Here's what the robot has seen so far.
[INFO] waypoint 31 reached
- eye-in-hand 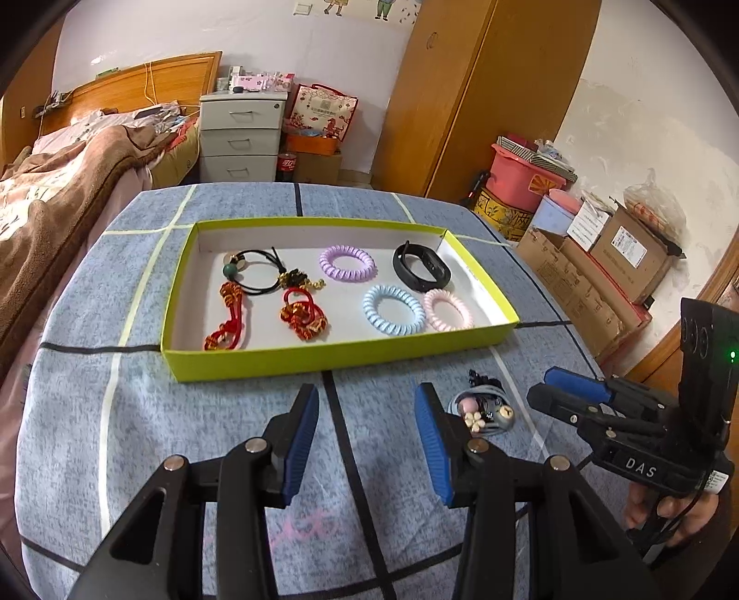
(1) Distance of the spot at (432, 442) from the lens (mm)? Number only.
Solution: 88
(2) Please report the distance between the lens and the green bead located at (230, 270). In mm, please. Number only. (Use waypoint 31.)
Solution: 217
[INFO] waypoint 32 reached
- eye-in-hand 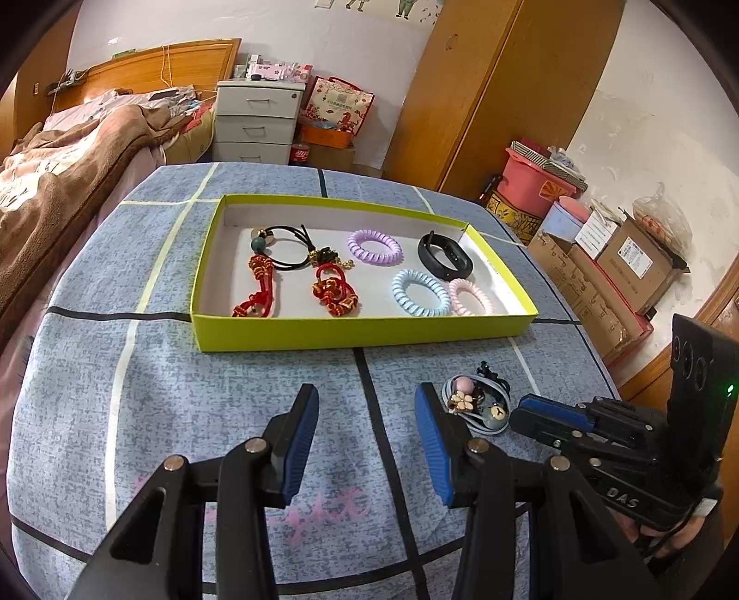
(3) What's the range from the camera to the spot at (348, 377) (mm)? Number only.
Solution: 173
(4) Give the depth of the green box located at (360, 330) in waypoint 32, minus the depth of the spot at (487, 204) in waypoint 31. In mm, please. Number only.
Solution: -853
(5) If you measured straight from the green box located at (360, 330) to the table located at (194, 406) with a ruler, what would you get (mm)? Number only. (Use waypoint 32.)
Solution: 108
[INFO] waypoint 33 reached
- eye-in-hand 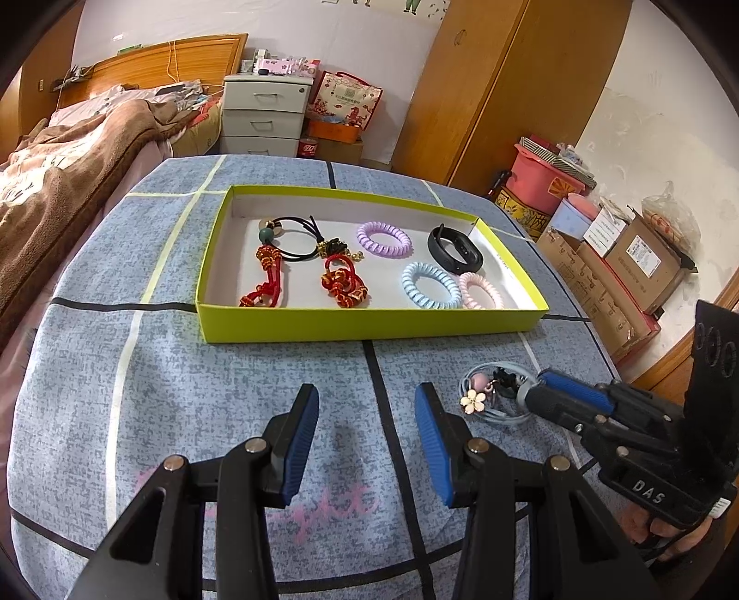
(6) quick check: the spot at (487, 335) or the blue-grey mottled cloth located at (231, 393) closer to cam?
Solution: blue-grey mottled cloth located at (231, 393)
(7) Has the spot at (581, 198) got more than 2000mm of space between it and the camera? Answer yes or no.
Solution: no
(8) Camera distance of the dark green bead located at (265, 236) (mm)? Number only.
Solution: 213
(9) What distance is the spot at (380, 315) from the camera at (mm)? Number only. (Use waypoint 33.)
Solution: 164
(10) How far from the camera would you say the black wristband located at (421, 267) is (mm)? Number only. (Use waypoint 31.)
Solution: 302
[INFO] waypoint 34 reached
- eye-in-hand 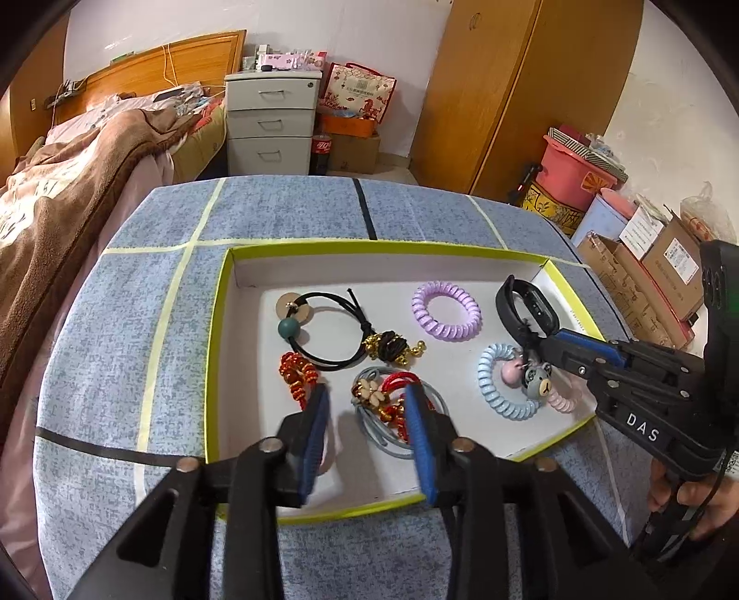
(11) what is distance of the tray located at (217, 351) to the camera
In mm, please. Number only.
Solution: 124
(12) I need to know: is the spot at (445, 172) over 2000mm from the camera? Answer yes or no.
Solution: no
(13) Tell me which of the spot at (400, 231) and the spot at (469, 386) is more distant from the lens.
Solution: spot at (400, 231)
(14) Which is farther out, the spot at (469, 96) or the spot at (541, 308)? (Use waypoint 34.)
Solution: spot at (469, 96)
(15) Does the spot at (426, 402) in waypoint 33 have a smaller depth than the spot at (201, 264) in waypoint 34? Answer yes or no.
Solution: yes
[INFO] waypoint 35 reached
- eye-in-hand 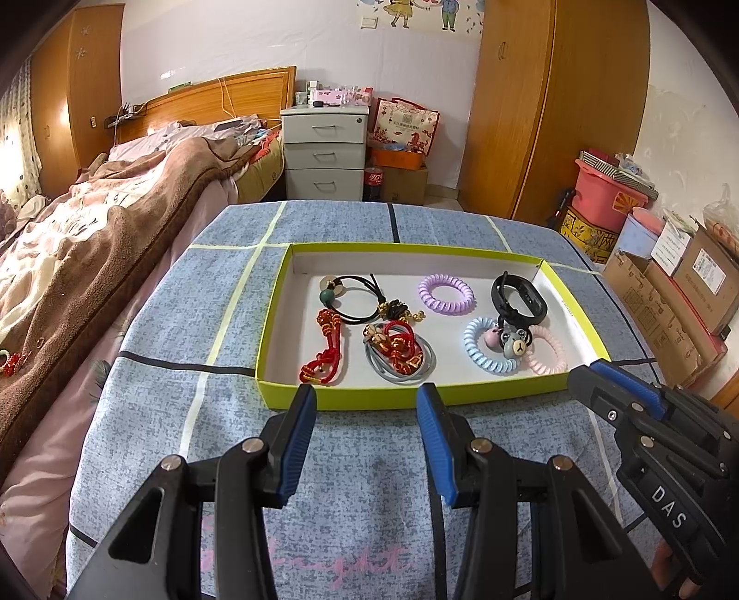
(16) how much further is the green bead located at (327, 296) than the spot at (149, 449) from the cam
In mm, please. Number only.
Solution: 101
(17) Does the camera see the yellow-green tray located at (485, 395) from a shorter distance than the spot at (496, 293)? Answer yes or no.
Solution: yes
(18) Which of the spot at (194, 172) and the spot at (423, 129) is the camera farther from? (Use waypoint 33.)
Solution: spot at (423, 129)
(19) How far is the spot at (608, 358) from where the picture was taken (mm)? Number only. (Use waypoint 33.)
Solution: 268
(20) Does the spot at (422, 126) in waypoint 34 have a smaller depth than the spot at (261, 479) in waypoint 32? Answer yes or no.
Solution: no
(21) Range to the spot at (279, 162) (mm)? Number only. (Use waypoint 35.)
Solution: 1116
